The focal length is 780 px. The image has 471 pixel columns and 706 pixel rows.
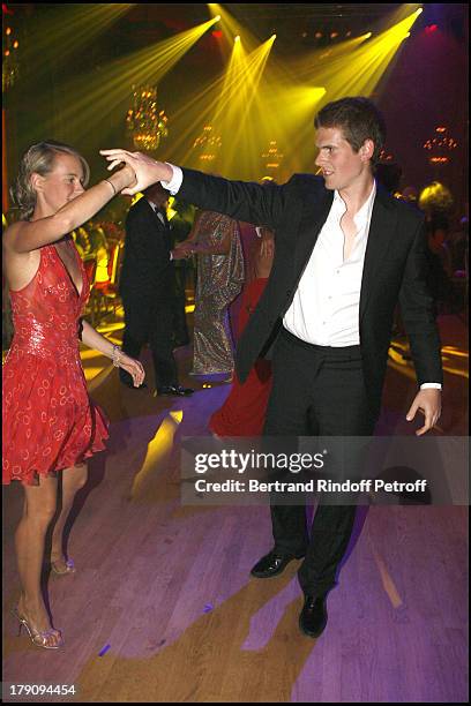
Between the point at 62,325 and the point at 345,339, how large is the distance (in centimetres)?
91

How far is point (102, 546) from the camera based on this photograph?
10.4ft

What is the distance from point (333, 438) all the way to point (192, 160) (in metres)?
11.6

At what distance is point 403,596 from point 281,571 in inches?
18.5

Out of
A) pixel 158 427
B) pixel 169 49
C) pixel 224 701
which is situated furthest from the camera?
pixel 169 49

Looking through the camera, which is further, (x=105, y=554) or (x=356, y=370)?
(x=105, y=554)

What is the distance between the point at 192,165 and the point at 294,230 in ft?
36.8

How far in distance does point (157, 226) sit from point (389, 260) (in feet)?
10.4

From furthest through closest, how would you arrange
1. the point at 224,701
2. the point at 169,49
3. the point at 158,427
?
the point at 169,49
the point at 158,427
the point at 224,701

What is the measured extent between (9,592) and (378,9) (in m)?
9.54

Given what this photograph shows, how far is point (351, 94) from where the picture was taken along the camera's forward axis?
12.5 meters

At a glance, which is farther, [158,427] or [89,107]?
[89,107]

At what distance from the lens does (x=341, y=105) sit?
2.39 meters

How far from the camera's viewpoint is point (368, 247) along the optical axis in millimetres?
2436

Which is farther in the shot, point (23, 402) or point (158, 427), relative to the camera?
point (158, 427)

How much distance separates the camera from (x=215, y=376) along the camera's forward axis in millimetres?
6148

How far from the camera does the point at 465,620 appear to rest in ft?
8.89

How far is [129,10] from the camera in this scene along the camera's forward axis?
421 inches

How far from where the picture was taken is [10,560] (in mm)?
2990

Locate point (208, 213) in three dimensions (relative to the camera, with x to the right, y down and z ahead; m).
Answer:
(-0.19, -0.98, 5.48)

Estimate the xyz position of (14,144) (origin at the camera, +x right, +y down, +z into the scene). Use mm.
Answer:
(-3076, -2899, 10805)

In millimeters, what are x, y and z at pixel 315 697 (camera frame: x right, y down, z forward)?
(233, 1003, 2260)

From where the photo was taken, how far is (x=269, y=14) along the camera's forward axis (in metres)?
11.5
